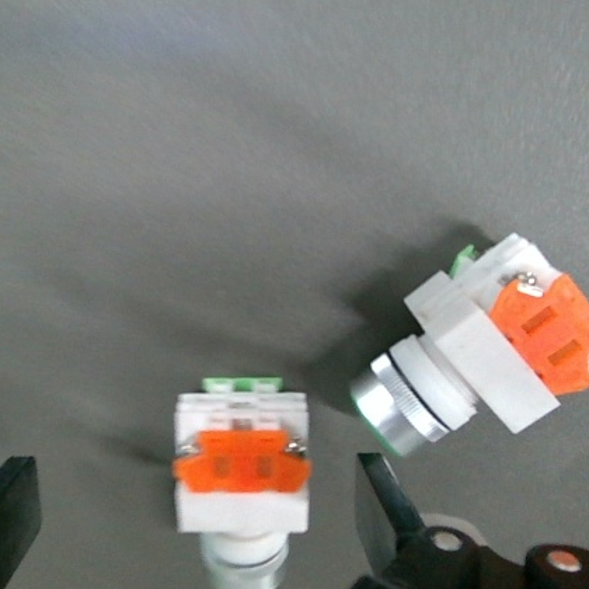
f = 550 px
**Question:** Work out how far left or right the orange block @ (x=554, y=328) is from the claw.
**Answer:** right by 8.8 cm

